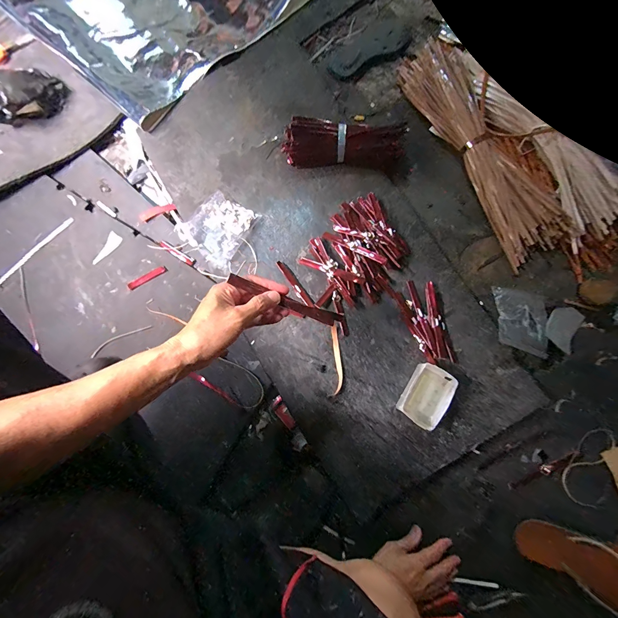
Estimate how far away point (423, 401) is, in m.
0.528
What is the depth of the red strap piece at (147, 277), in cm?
63.0
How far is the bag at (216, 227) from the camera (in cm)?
64.0
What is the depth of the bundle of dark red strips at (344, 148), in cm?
65.0
